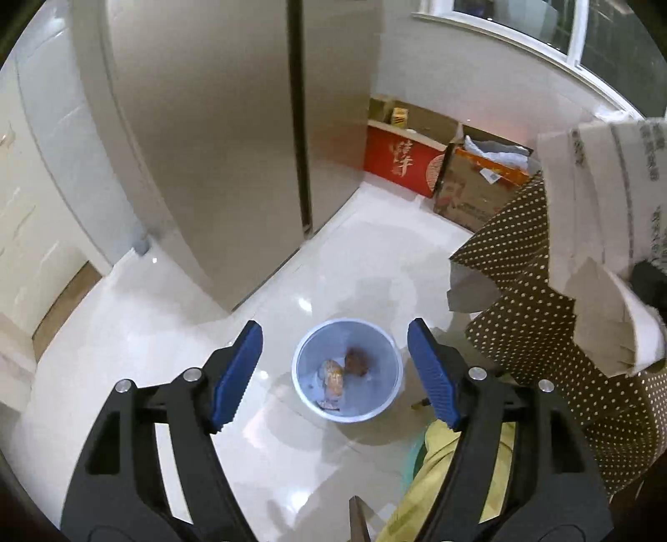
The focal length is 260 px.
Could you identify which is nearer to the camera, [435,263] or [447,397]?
[447,397]

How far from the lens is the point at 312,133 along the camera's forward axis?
29.79 inches

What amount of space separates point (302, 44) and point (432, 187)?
0.980m

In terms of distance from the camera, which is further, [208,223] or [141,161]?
[208,223]

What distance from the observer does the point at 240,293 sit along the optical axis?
84.9 cm

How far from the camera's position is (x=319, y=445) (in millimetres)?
620

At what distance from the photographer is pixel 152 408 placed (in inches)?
2.34

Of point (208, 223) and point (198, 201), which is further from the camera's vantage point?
point (208, 223)

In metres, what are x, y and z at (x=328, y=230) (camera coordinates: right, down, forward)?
(-0.034, -0.121, 1.138)

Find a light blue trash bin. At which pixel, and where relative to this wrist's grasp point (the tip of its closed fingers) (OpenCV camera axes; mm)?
(347, 372), offset (34, 308, 589)

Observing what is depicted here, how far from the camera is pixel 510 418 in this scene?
0.061 m

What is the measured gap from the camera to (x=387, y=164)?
4.303 feet

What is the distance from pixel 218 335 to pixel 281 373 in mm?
271

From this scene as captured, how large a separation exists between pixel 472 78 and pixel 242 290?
140.0cm

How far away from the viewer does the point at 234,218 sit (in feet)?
2.184

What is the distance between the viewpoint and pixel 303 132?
2.400ft

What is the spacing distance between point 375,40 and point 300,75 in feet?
1.460

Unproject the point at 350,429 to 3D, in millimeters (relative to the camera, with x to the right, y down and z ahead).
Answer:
(44, 518, 653)

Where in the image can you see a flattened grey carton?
[604,233]
